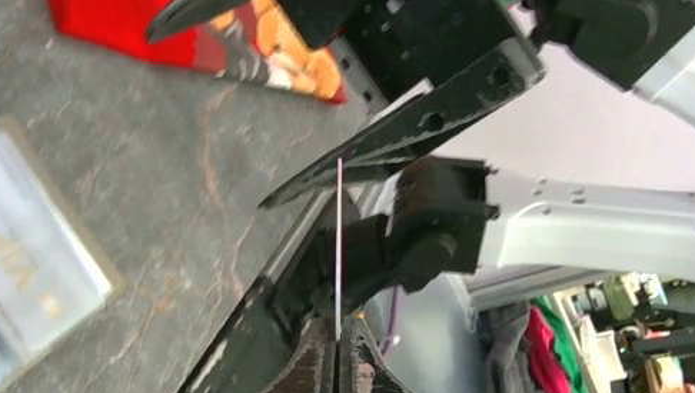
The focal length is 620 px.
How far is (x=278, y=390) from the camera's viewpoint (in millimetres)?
94

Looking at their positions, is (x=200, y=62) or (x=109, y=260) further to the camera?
(x=200, y=62)

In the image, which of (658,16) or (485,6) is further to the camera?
(658,16)

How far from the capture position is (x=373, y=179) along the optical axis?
0.31 meters

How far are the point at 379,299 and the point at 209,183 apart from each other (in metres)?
0.24

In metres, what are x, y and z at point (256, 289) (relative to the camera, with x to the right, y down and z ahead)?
(-0.065, 0.067, 0.439)

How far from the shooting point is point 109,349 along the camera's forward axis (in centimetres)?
31.2

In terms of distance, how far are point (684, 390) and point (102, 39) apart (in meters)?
3.65

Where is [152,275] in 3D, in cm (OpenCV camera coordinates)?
(-11.4, 4.6, 35.6)

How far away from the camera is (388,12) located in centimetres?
30.1

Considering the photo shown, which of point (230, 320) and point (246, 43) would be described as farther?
point (246, 43)

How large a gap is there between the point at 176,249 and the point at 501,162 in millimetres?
503

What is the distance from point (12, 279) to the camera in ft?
0.88

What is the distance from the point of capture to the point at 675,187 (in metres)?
0.72

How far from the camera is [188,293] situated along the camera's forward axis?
0.38 metres

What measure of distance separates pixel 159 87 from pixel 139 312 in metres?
0.16

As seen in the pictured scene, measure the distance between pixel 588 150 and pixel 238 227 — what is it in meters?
0.47

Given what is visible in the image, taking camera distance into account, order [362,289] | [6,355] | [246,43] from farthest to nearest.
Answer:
[246,43]
[362,289]
[6,355]

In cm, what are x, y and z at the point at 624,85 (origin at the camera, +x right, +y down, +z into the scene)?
(15.7, -6.3, 35.8)

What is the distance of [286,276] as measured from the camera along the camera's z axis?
468mm

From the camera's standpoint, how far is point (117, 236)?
1.127 ft

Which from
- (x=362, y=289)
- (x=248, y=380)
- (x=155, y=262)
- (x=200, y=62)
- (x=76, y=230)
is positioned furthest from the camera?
(x=362, y=289)

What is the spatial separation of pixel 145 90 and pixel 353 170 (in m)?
0.19
